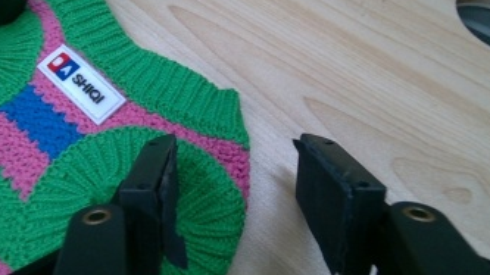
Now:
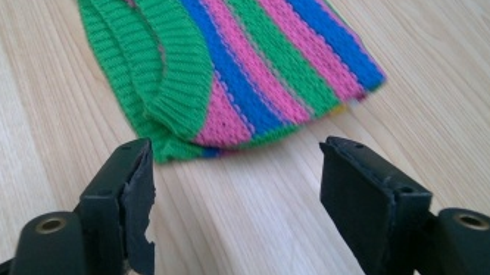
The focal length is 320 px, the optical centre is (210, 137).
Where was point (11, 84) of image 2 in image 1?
out of view
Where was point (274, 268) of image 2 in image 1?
out of view
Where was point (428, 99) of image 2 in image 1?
out of view
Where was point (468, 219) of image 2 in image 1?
on the gripper
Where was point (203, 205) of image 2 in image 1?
out of view
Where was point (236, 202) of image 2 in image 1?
out of view
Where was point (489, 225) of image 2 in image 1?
on the gripper
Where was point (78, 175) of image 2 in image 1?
out of view
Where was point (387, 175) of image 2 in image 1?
on the gripper
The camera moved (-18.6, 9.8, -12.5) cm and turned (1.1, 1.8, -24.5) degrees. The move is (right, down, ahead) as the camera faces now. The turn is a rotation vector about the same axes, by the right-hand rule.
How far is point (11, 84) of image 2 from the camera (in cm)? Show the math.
Match in image 1: out of view, so can't triangulate
Depth ≈ 15.5 cm
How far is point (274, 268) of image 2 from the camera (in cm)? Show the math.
Match in image 1: out of view, so can't triangulate
Depth ≈ 14.4 cm
